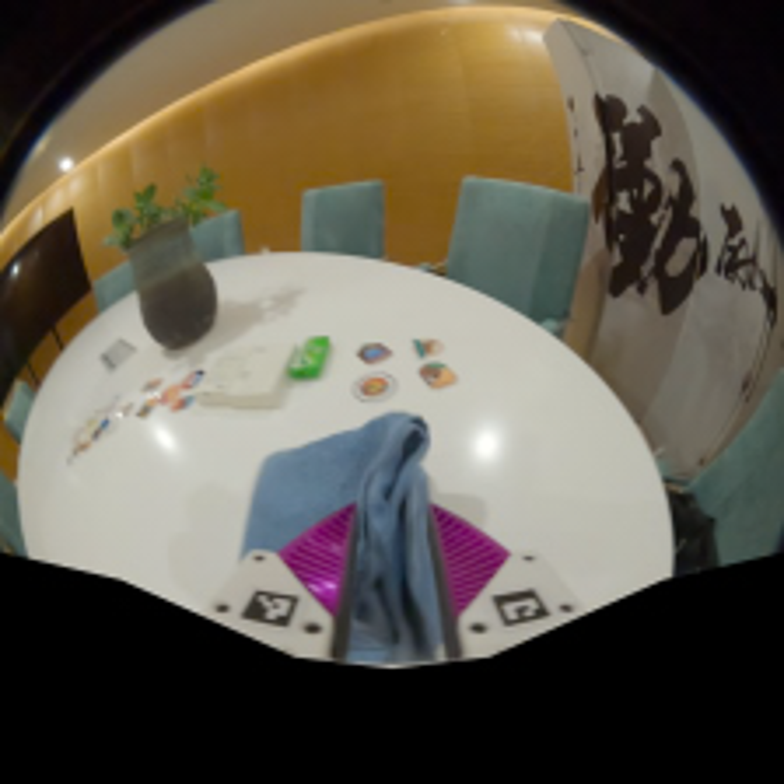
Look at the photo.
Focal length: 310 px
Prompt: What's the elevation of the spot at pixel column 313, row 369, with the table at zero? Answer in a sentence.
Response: Measured up from the table, the spot at pixel column 313, row 369 is at 0.6in.

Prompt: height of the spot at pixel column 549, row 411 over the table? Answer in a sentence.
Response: The spot at pixel column 549, row 411 is 0.0in above the table.

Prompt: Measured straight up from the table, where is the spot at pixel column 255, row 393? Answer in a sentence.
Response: Relative to the table, the height of the spot at pixel column 255, row 393 is 1.0in.

